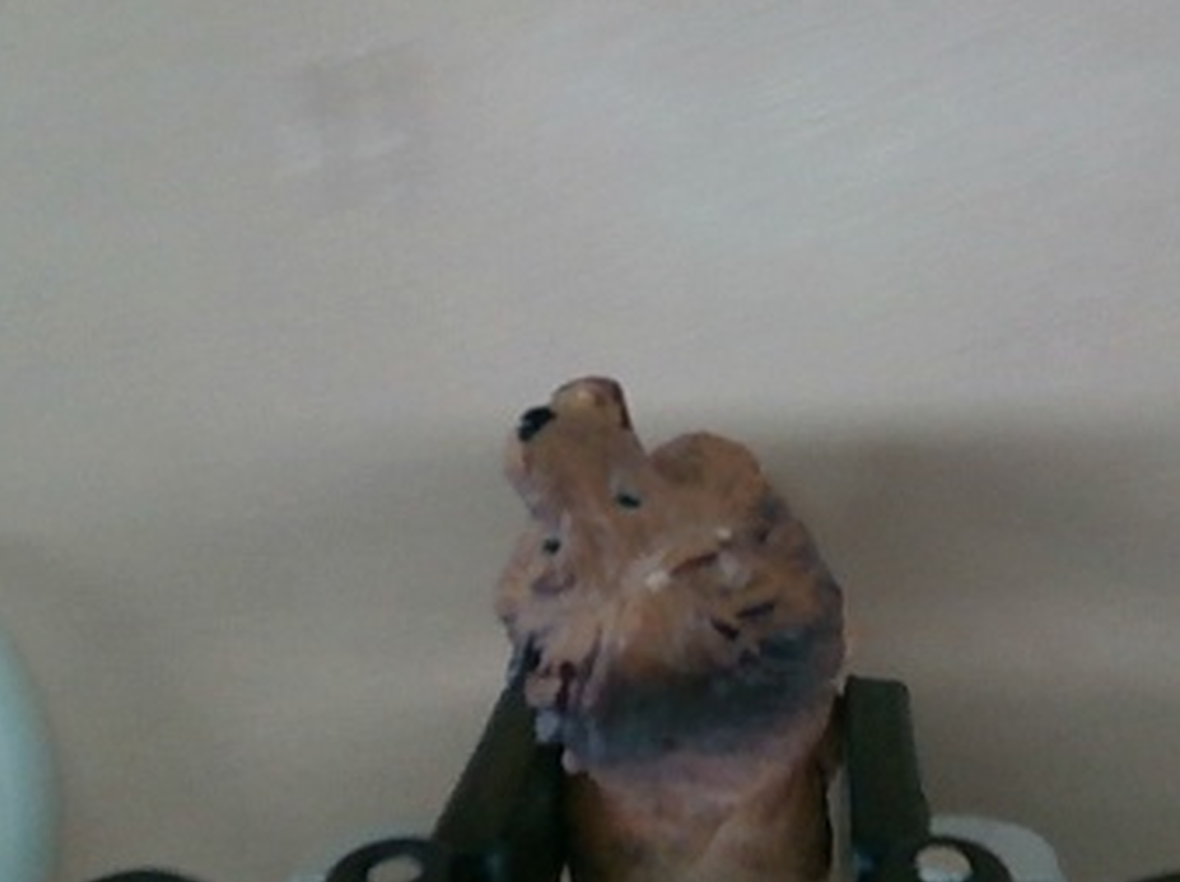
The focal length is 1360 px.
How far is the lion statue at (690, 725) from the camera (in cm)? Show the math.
Physical size ≈ 3.0 cm
Opposite edges: (539, 728), (833, 724)
Size in the image = √((833 − 539)² + (728 − 724)²) = 294 px
Distance = focal length × physical size / size in the image = 1360 × 3.0 / 294 = 13.9 cm
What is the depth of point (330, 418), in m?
0.24
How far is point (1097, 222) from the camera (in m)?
0.24
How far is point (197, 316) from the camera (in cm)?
24.7
